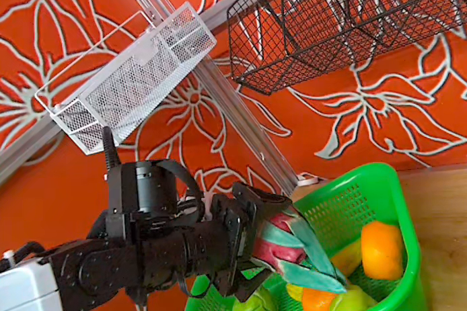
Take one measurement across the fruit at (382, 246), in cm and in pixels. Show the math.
Real span: about 6.8 cm
Endpoints: (382, 222), (382, 279)
Apparent span = 279 - 222 = 57 px
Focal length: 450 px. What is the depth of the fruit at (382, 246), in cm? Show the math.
Distance from the camera = focal length * real span / apparent span = 450 * 6.8 / 57 = 53.7 cm
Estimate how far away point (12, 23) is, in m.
0.723
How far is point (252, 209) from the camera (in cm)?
53.9
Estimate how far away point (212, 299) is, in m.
0.718
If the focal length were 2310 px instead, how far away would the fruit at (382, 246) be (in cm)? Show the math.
Distance from the camera = focal length * real span / apparent span = 2310 * 6.8 / 57 = 275.6 cm
